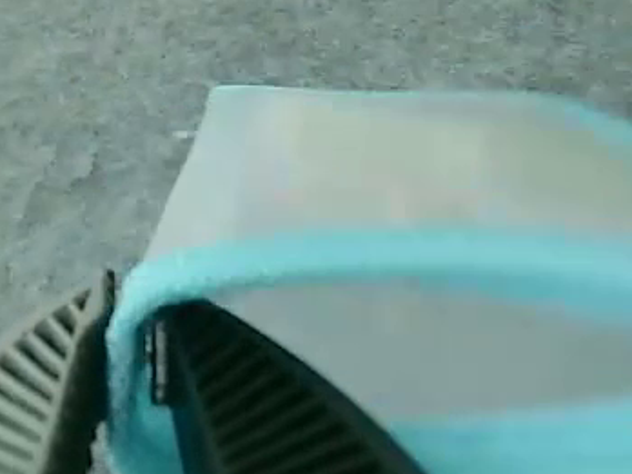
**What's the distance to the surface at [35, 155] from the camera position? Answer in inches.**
Around 11.4 in.

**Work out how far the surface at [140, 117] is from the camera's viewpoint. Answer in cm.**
Around 30.1 cm.

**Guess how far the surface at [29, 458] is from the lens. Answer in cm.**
8.7 cm or so.

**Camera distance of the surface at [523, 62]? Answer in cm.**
Depth: 31.7 cm.

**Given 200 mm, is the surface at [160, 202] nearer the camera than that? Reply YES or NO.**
NO

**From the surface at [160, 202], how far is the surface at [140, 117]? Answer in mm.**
The distance is about 42 mm.

